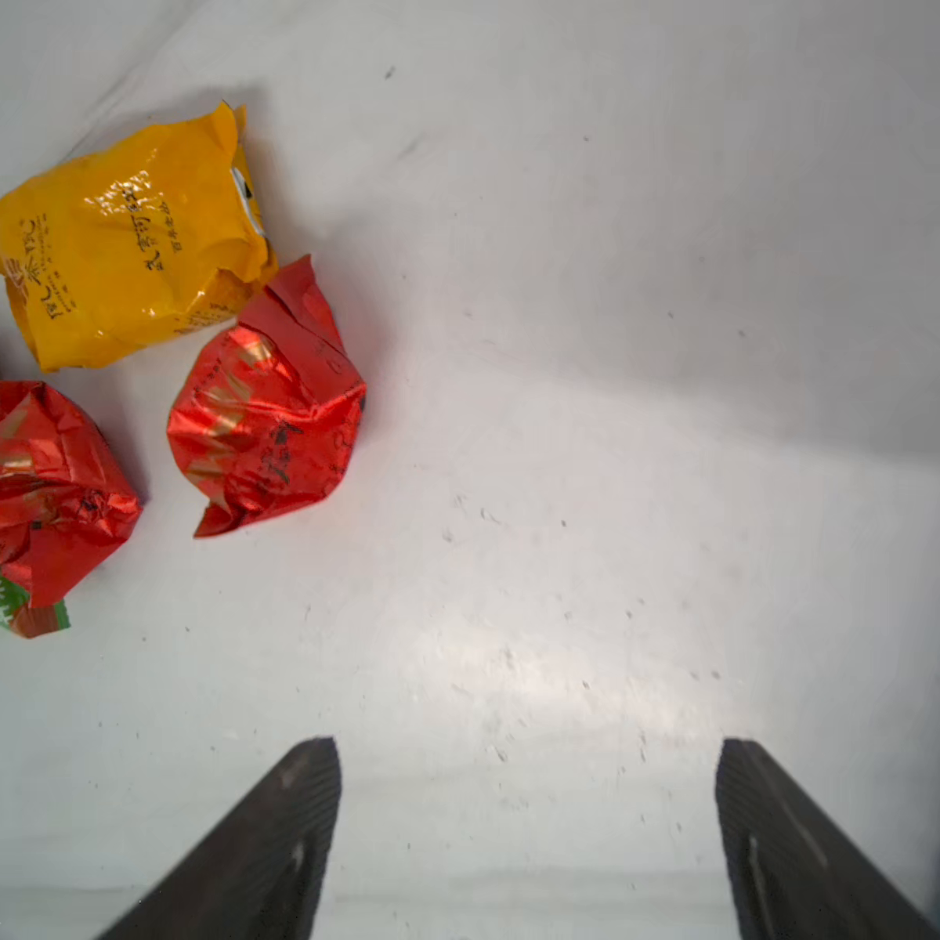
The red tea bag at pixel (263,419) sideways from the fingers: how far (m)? 0.082 m left, more or less.
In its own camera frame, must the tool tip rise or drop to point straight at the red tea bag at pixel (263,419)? Move up in the image.
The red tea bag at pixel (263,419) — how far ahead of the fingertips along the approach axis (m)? Still 0.085 m.
